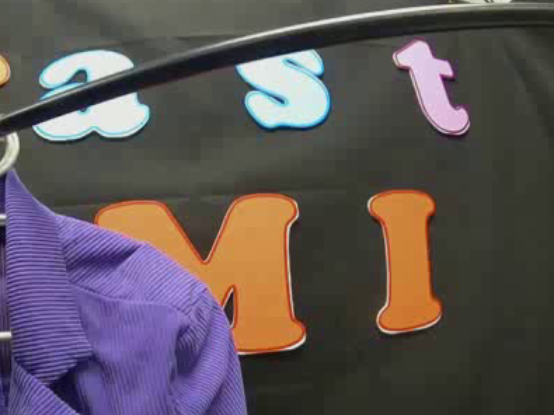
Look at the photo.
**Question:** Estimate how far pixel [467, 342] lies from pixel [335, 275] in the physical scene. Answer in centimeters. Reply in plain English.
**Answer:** Around 39.2 cm.

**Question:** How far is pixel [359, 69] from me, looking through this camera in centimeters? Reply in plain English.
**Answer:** It's 106.8 cm away.

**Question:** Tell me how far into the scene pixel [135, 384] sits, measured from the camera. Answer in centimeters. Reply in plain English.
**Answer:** Close to 27.4 cm.

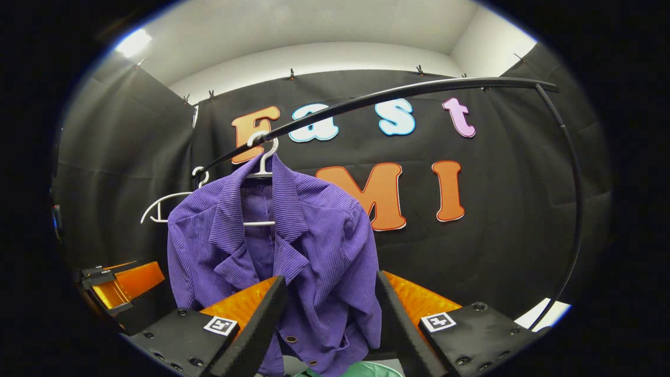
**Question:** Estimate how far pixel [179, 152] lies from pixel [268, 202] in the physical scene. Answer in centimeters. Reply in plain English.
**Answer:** Around 94.2 cm.

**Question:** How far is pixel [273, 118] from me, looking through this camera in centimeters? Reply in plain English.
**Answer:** It's 92.4 cm away.

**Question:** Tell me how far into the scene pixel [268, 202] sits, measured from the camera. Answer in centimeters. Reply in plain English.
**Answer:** Close to 35.2 cm.

